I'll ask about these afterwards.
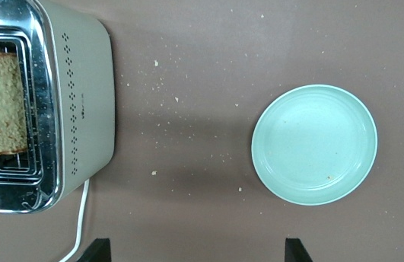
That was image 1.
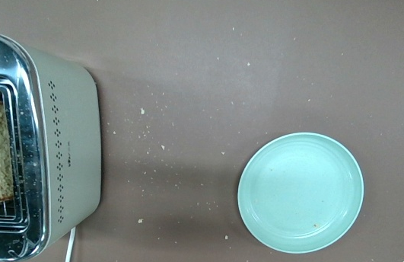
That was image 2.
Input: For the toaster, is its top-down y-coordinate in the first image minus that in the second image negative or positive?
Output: negative
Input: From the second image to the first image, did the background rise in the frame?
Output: yes
